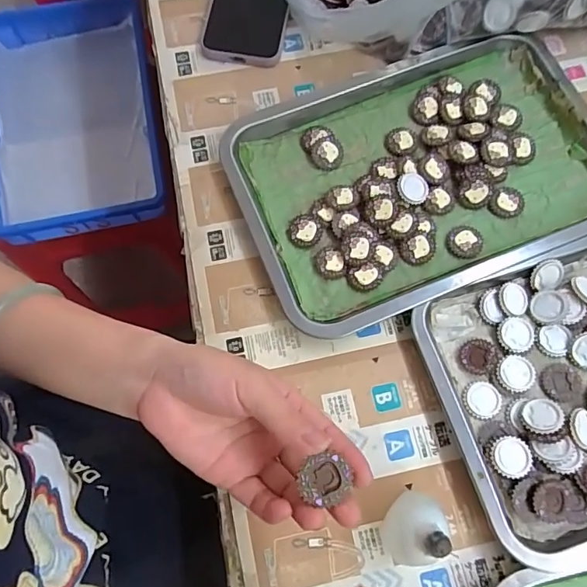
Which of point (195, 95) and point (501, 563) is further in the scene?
point (195, 95)

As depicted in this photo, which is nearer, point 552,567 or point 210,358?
point 210,358

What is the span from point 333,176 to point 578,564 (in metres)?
0.340

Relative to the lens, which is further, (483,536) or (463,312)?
(463,312)

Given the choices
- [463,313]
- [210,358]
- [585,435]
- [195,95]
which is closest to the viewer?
[210,358]

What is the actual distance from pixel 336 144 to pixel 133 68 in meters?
0.485

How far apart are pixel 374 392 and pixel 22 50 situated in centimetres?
79.8

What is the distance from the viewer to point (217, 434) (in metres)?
0.261

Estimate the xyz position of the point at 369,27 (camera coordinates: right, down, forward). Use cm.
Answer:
(6.5, -22.2, 40.0)

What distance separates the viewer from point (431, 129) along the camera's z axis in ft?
1.382

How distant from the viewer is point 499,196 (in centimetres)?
39.4

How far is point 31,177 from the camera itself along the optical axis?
69.4 cm

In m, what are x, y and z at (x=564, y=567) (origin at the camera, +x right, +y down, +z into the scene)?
(0.176, 0.178, 0.290)

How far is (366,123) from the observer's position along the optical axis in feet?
1.426

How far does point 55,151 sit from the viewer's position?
0.722 m

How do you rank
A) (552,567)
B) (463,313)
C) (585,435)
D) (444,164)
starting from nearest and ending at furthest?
(552,567) < (585,435) < (463,313) < (444,164)

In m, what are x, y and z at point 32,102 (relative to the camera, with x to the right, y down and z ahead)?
(-0.414, -0.302, 0.775)

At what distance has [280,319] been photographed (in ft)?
1.237

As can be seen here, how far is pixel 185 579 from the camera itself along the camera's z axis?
1.386ft

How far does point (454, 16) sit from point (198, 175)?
26.8 cm

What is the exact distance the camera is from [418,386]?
0.357 meters

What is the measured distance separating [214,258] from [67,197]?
0.380m

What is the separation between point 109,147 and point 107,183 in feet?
0.228
